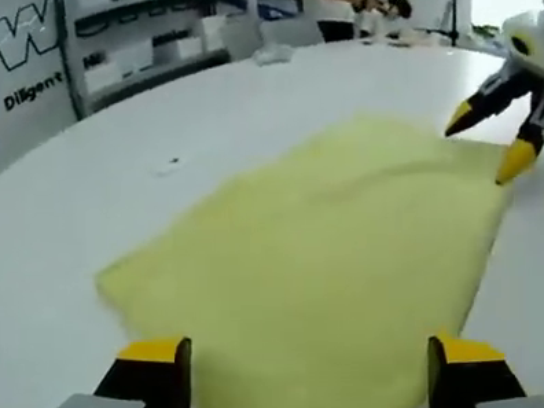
[INFO] distance camera to the spot at pixel x=257, y=190: 256 mm
[INFO] the spot at pixel x=227, y=290 distance from viewpoint: 173 mm
[INFO] depth reading for the spot at pixel x=205, y=105: 538 mm
[INFO] the spot at pixel x=447, y=276 camera range: 150 mm
[INFO] sensor-to-spot at pixel x=210, y=140 distance: 382 mm
[INFO] the spot at pixel x=539, y=99 depth estimate: 184 mm
[INFO] depth of the spot at pixel x=202, y=122: 452 mm
